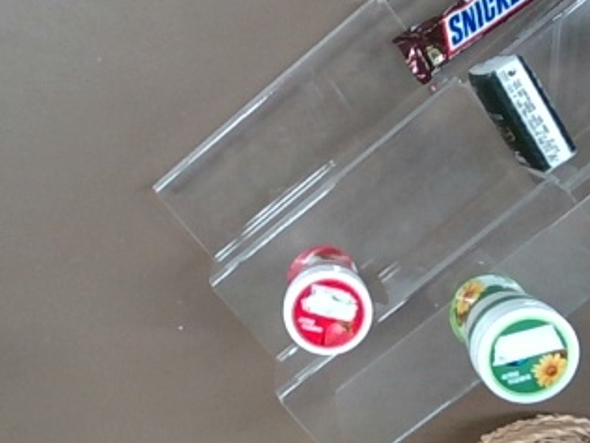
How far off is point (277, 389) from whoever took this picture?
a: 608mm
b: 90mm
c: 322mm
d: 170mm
a: 608mm
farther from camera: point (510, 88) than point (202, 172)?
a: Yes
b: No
b: No
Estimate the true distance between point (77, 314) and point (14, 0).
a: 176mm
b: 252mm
b: 252mm
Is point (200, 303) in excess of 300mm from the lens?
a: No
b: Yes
b: Yes
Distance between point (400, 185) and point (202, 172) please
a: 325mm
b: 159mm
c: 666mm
b: 159mm
